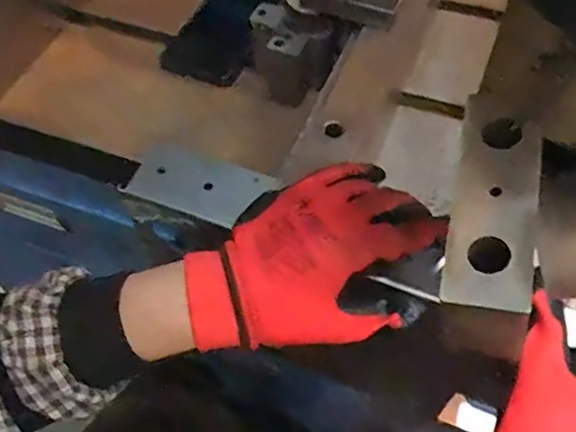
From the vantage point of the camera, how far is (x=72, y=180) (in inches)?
20.61

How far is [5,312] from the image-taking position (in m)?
0.305

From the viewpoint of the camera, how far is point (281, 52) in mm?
474

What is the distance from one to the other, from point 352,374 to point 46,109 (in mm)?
596

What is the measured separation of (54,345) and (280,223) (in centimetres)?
13.4

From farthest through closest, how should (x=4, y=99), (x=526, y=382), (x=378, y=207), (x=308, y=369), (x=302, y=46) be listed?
(x=308, y=369), (x=4, y=99), (x=302, y=46), (x=378, y=207), (x=526, y=382)

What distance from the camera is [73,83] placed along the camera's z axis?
0.503m

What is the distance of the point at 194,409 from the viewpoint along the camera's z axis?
59.5cm

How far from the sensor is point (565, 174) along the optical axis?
0.653ft

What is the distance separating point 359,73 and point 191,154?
0.189 meters

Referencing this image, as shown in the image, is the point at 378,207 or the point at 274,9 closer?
the point at 378,207

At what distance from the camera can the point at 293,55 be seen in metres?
0.481

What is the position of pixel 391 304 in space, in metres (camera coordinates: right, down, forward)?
(0.058, 0.050, 0.319)

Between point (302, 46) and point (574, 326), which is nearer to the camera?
point (574, 326)

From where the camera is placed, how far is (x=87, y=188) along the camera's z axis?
528 millimetres

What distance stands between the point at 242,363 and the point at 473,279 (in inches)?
26.42

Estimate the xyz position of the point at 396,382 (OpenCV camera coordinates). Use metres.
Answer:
(0.172, 0.266, 0.900)

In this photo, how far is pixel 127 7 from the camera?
21.28 inches

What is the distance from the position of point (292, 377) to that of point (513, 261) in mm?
775

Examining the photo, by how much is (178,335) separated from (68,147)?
252mm

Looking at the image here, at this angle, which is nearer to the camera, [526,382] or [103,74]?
[526,382]

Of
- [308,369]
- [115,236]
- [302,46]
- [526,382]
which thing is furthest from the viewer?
[308,369]

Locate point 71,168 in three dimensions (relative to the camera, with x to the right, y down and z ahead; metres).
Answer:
(-0.193, -0.042, 0.505)
